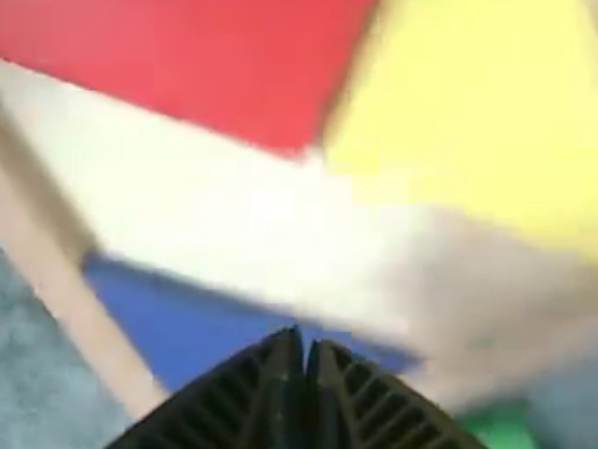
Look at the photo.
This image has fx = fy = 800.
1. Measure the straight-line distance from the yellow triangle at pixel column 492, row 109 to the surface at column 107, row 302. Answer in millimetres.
83 millimetres.
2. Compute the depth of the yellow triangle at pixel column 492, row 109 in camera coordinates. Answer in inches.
5.6 inches.
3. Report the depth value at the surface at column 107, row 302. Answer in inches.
6.4 inches.
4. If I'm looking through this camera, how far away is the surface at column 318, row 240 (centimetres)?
15.8 centimetres.
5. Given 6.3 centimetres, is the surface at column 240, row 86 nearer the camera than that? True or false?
False.
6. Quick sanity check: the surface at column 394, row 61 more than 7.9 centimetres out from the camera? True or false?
True.
